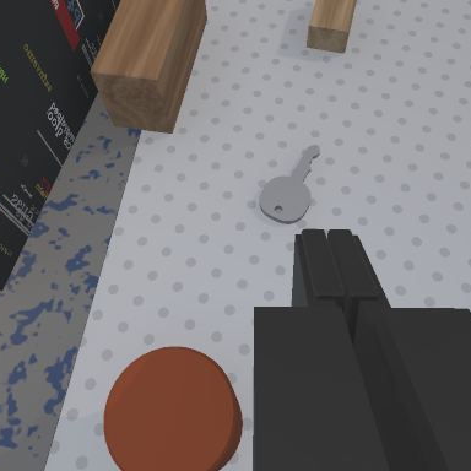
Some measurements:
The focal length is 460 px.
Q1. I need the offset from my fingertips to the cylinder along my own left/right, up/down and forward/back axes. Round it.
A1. left by 4 centimetres, then down by 4 centimetres, then back by 2 centimetres

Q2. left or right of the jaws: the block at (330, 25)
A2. right

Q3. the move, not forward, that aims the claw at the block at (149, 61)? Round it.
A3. left by 7 centimetres, then up by 4 centimetres

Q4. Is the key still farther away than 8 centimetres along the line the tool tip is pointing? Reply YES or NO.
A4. YES

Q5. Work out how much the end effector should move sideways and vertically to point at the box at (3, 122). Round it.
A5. left by 12 centimetres, then up by 3 centimetres

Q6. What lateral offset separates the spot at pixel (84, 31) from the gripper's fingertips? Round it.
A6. left by 10 centimetres

